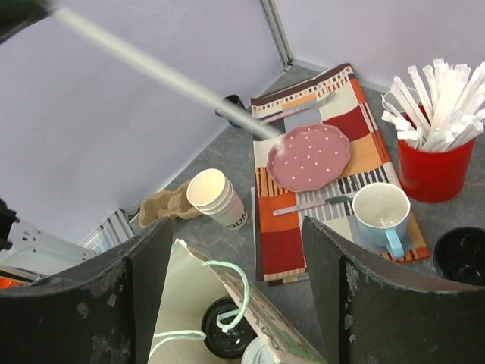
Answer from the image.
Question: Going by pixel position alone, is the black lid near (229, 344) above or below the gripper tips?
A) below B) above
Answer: A)

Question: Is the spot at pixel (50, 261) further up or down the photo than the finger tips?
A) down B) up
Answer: A)

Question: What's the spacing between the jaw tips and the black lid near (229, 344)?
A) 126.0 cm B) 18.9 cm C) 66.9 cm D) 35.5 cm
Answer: D)

